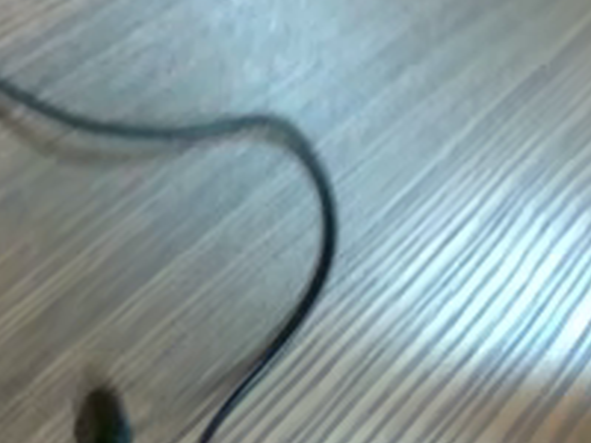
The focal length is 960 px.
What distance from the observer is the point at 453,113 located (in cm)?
38.7

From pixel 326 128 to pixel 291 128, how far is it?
0.61 inches

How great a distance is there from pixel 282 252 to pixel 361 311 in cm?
4.1

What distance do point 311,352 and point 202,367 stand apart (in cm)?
4.5

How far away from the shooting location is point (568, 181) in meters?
0.428

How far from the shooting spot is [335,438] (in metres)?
0.342

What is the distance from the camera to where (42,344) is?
28.2cm

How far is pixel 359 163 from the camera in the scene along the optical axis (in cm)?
35.6

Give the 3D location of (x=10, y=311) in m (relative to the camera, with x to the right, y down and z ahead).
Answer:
(-0.080, 0.026, 0.277)

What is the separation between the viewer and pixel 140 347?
0.985ft

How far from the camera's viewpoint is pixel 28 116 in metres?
0.286

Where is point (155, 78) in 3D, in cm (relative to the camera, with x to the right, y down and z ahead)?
(-4.3, -4.4, 31.0)

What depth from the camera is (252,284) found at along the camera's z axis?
0.325 m

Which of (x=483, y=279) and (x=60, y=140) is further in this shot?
(x=483, y=279)

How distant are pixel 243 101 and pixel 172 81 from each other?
0.088ft

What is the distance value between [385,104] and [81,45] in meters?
0.120

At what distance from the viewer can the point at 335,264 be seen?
34.7 centimetres

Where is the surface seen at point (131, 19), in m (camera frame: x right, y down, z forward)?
(-0.050, -0.062, 0.307)

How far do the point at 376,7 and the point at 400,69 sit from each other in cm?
2.5

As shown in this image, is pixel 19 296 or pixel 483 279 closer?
pixel 19 296
